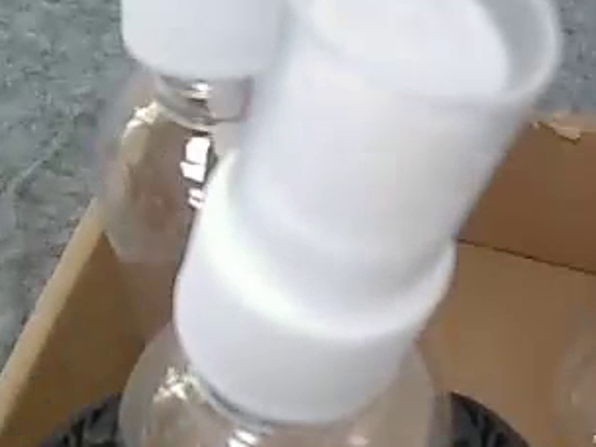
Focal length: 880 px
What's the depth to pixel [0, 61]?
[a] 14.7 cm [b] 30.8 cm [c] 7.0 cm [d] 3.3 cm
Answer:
b
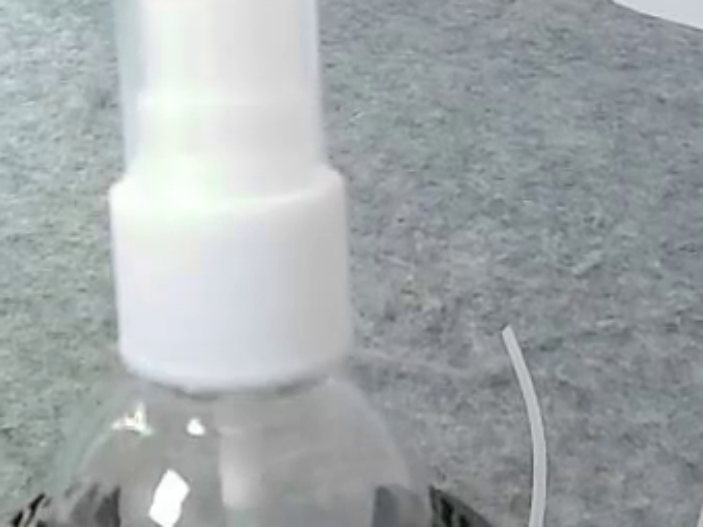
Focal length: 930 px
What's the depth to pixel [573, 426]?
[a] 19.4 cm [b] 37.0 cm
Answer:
b
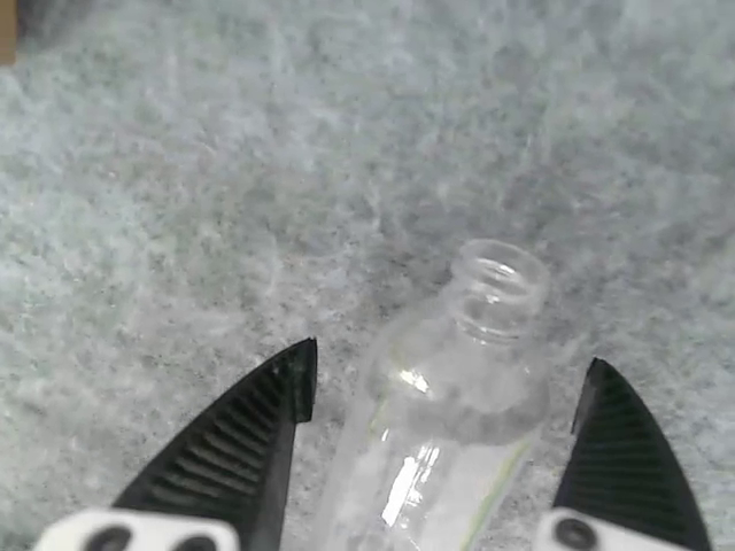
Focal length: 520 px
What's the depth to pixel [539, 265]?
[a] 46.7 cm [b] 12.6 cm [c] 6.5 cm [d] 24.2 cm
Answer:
b
